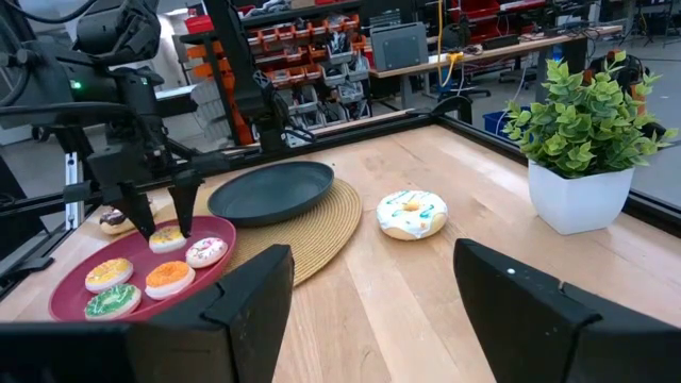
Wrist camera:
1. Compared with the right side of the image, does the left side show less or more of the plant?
Less.
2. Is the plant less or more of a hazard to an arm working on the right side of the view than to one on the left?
More.
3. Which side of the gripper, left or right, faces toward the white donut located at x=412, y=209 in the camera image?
Right.
